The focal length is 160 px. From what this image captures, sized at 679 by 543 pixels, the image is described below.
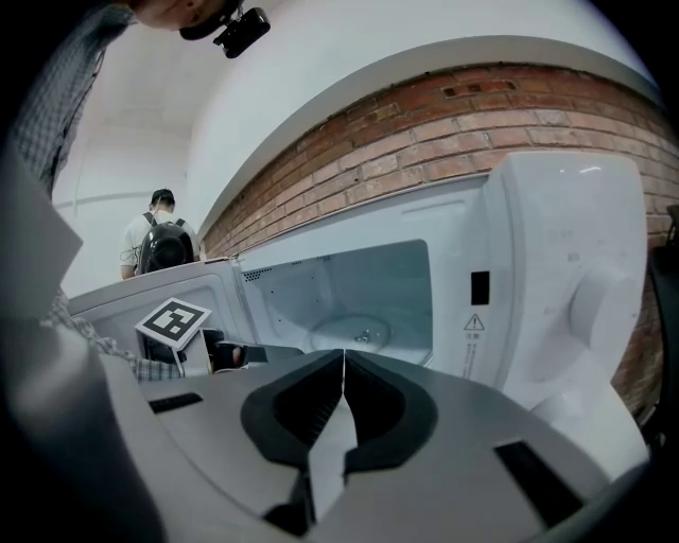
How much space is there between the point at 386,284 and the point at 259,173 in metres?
0.79

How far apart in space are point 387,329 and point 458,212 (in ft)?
0.95

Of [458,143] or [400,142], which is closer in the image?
[458,143]

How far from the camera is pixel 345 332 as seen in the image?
33.9cm

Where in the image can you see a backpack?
(161, 244)

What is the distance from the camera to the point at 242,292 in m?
0.25

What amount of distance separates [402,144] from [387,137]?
0.05 meters

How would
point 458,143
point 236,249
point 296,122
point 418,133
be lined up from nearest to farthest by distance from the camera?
1. point 458,143
2. point 418,133
3. point 296,122
4. point 236,249

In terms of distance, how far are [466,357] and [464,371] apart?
0.045 ft

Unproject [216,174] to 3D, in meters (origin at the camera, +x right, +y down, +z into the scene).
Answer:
(-0.741, -0.570, 0.738)

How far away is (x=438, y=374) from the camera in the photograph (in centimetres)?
6.4

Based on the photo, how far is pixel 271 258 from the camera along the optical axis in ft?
0.61

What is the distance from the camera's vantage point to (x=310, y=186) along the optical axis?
0.56 m

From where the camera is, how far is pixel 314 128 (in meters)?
0.48

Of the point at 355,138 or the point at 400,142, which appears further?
the point at 355,138

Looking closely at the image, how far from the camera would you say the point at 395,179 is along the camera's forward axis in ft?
1.29

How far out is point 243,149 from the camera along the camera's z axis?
53.4cm

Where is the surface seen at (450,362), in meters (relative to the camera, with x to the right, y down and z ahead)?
(0.082, 0.070, 0.097)

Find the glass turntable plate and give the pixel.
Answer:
[354,331]
